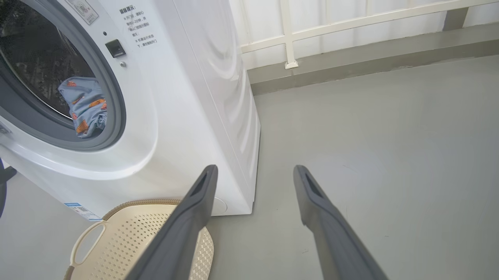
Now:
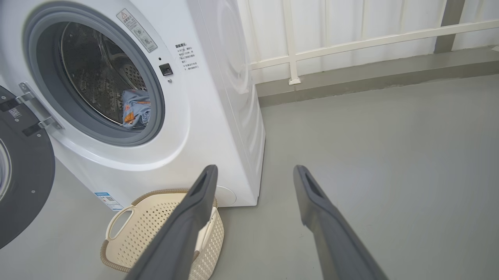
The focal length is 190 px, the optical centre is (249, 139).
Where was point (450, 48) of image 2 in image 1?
[462, 25]
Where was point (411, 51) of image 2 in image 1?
[419, 28]
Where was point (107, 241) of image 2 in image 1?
[71, 267]
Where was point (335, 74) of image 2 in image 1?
[336, 56]
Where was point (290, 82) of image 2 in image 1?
[286, 66]
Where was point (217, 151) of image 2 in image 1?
[197, 154]
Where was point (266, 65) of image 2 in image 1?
[258, 47]
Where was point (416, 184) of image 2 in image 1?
[439, 184]
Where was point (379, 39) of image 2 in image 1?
[385, 14]
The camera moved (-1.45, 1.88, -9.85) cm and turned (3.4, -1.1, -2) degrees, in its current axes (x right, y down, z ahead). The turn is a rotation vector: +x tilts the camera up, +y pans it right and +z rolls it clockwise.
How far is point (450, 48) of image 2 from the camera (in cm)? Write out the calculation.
In image 1: (462, 25)
Lens distortion: too large to triangulate
Depth by eye ≈ 96.1 cm
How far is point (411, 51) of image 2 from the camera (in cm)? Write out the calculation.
In image 1: (419, 28)
Lens distortion: too large to triangulate
Depth by eye ≈ 99.6 cm
